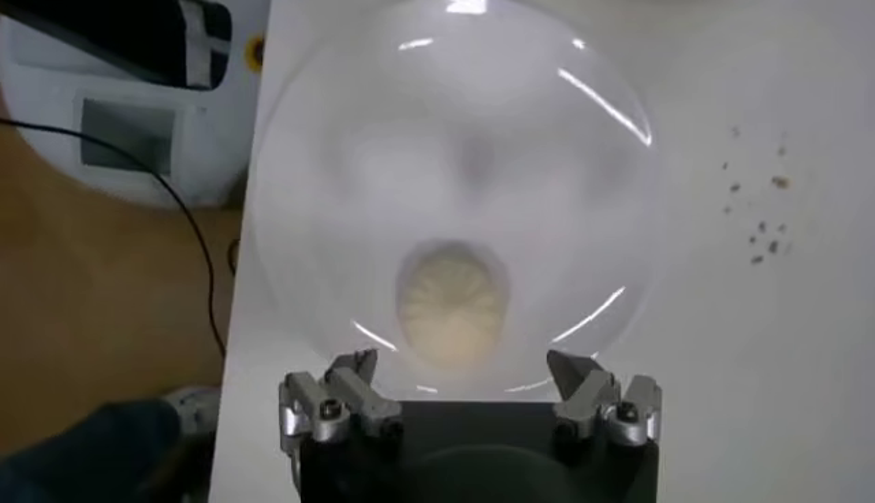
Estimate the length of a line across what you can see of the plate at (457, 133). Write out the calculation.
Actual span ≈ 31.8 cm
Edges: (259, 199), (661, 199)
Apparent span = 661 - 259 = 402 px
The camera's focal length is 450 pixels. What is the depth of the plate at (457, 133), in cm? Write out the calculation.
Distance = focal length × actual span / apparent span = 450 × 31.8 / 402 = 35.6 cm
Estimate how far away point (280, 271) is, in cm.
34.1
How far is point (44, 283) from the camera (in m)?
1.069
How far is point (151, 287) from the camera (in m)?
1.078
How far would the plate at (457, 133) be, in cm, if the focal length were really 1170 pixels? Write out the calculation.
Distance = focal length × actual span / apparent span = 1170 × 31.8 / 402 = 92.6 cm
